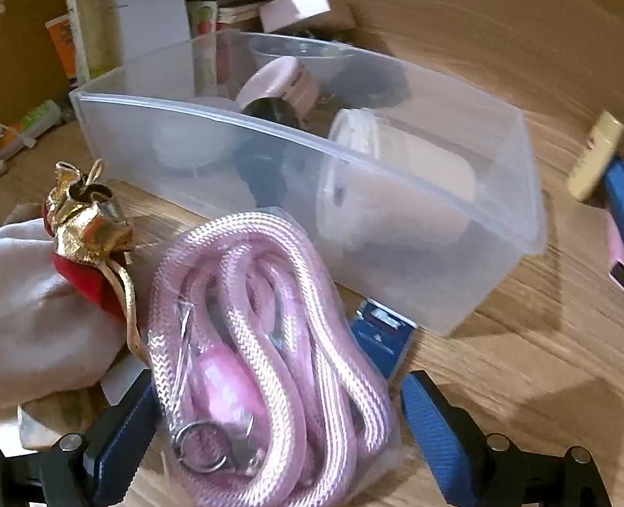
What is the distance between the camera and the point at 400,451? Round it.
About 11 centimetres.

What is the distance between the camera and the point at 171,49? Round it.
About 20 centimetres.

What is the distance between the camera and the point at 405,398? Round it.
About 11 centimetres.

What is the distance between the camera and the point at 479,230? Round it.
About 10 centimetres.

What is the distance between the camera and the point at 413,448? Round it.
About 11 centimetres.

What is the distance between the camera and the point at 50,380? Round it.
About 8 centimetres.

